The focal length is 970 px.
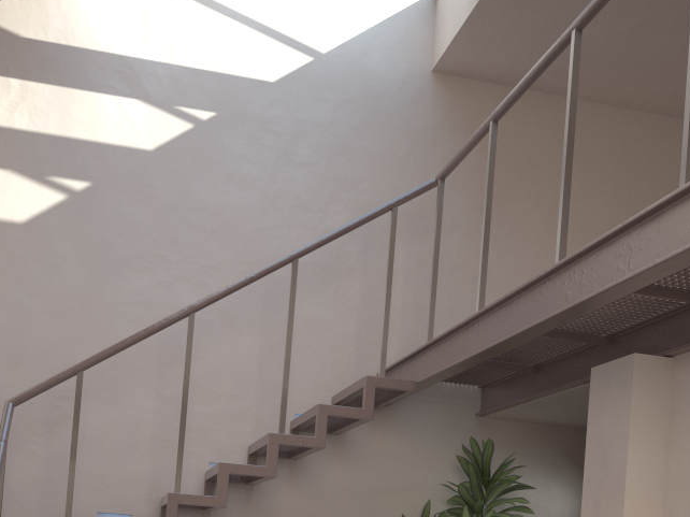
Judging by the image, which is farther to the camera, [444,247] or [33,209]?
[444,247]

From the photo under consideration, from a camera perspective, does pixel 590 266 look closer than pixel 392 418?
Yes

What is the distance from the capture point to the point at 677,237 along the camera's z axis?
3036 millimetres

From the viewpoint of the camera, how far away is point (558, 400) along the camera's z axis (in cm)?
553

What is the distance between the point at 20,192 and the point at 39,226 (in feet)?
0.72

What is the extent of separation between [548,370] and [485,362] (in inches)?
14.1

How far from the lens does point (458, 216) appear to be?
6.75 meters

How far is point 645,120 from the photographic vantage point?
724 cm

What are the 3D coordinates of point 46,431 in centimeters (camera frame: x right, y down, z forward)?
(-179, 101, 579)

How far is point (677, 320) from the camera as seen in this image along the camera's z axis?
4.25m

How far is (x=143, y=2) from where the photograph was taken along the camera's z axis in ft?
21.8

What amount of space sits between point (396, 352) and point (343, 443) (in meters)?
0.70

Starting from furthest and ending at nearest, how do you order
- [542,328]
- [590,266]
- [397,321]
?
[397,321], [542,328], [590,266]

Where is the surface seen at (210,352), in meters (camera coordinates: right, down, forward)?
(-0.84, 0.57, 6.14)

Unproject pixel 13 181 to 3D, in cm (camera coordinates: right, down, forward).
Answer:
(-199, -44, 615)

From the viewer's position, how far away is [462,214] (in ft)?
22.2

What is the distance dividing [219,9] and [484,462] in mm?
3293

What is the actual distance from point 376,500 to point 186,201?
2.22 meters

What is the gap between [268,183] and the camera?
21.4 feet

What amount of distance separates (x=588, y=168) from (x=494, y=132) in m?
2.32

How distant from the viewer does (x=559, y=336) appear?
15.6ft

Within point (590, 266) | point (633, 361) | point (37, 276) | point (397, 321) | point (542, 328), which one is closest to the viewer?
point (590, 266)
